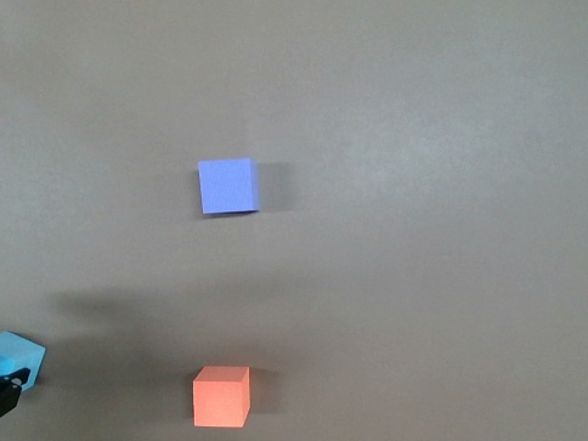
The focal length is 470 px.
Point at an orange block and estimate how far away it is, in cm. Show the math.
Pixel: (221, 395)
Edges: (222, 366), (222, 428)
Size in pixels = 428 - 366 = 62 px
Actual size ≈ 8.0 cm
Distance = focal length × actual size / size in pixels = 470 × 8.0 / 62 = 60.6 cm
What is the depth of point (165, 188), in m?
0.604
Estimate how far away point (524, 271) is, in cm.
60.9
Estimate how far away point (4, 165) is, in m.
0.604
